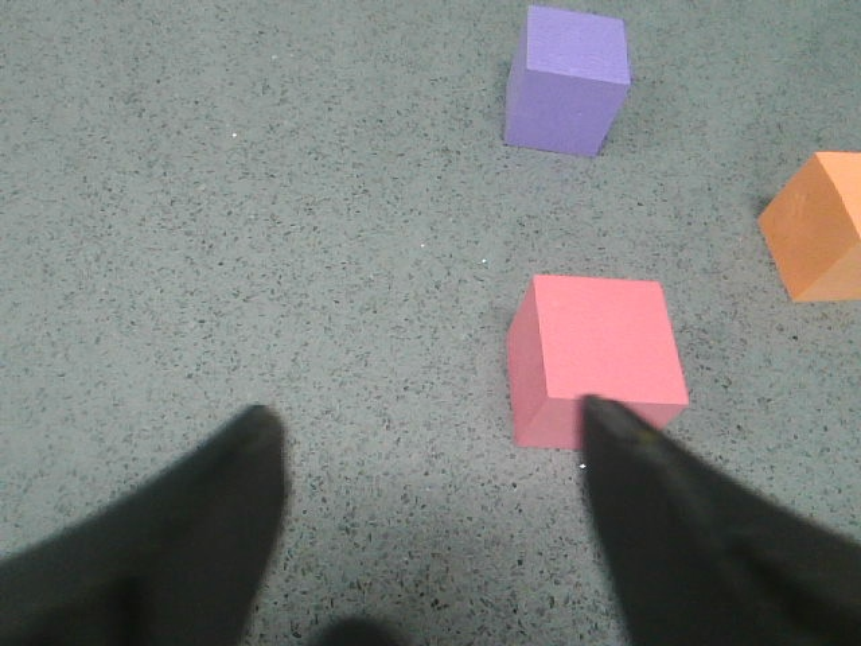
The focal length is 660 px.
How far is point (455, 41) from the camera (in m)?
0.48
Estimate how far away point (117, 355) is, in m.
0.32
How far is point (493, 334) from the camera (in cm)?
34.8
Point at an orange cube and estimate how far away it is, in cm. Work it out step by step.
Location: (811, 222)
Edges: (809, 159), (809, 300)
Size in pixels = 300 − 159 = 141 px
Real size ≈ 7.9 cm
Depth = focal length × real size / size in pixels = 660 × 7.9 / 141 = 37.0 cm
